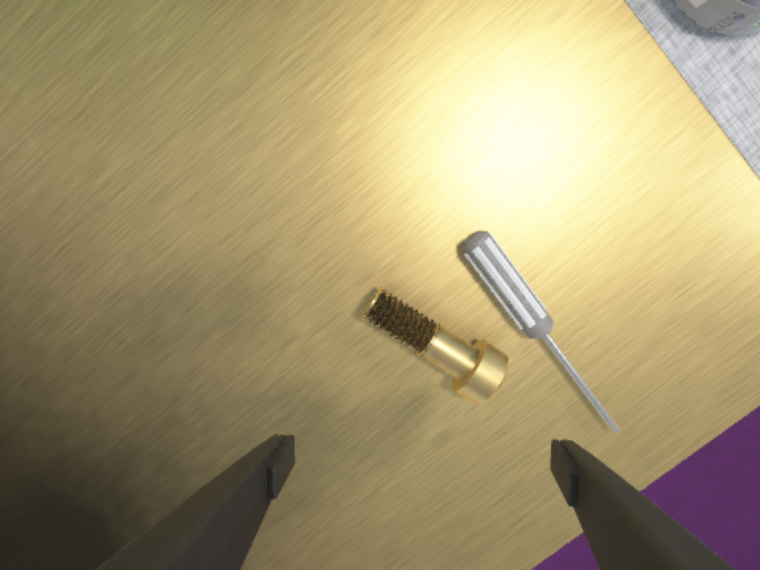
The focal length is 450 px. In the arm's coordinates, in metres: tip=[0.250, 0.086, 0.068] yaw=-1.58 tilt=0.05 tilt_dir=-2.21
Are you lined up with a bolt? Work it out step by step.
Bolt: at (440, 347)
Where the gripper would land: (414, 337)
Offset right in the picture ≈ 0.013 m
Offset up in the picture ≈ 0.002 m
Picture right, in the arm's axes = (cos(yaw), sin(yaw)) = (cos(-1.58), sin(-1.58)) = (-0.009, -1.000)
Picture up, in the arm's axes = (-sin(yaw), cos(yaw)) = (1.000, -0.009)
Move = offset right · picture right + offset up · picture up = 0.013 · (-0.009, -1.000) + 0.002 · (1.000, -0.009) = (0.002, -0.013) m
New position = tip + move = (0.250, 0.086) + (0.002, -0.013) = (0.252, 0.073) m
Distance to move = √(0.002² + (-0.013)²) = 0.013 m
Lined up (within 0.02 m)? 0.013 < 0.02, so yes
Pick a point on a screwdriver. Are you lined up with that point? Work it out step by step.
Screwdriver: at (521, 303)
Where the gripper would land: (414, 337)
Offset right in the picture ≈ 0.055 m
Offset up in the picture ≈ 0.023 m
Picture right, in the arm's axes = (cos(yaw), sin(yaw)) = (cos(-1.58), sin(-1.58)) = (-0.009, -1.000)
Picture up, in the arm's axes = (-sin(yaw), cos(yaw)) = (1.000, -0.009)
Move = offset right · picture right + offset up · picture up = 0.055 · (-0.009, -1.000) + 0.023 · (1.000, -0.009) = (0.023, -0.055) m
New position = tip + move = (0.250, 0.086) + (0.023, -0.055) = (0.273, 0.031) m
Distance to move = √(0.023² + (-0.055)²) = 0.060 m
Lined up (within 0.02 m)? 0.060 ≥ 0.02, so no
